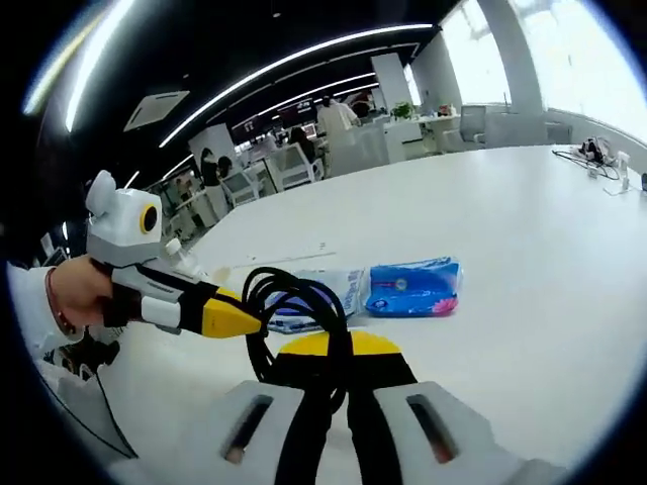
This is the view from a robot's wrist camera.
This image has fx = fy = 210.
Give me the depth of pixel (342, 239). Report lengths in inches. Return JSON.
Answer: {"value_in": 19}
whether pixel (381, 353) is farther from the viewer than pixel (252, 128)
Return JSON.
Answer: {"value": false}
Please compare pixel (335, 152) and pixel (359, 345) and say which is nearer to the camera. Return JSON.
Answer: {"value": "pixel (359, 345)"}
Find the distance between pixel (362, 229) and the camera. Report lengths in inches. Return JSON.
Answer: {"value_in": 20}
